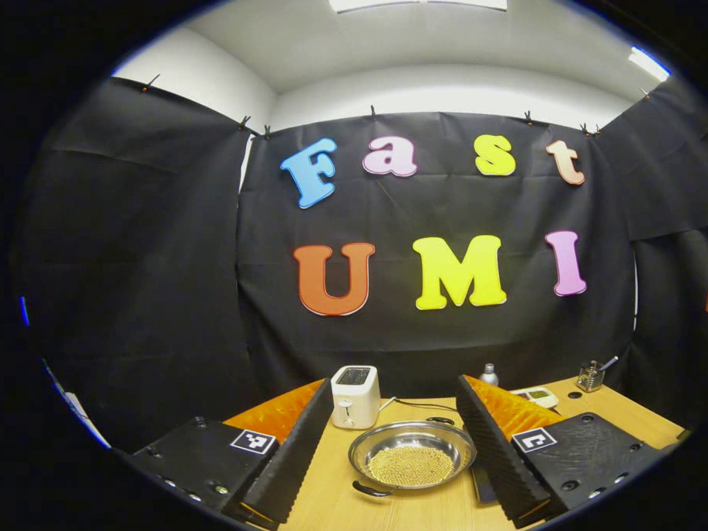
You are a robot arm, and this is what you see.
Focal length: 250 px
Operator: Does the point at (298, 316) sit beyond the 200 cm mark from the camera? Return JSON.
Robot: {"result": false}
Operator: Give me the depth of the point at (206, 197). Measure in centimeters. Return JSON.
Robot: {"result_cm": 85.8}
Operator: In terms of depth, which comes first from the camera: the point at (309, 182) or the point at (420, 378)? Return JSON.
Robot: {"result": "point at (420, 378)"}
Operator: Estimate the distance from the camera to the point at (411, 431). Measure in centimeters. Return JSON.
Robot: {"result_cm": 45.2}
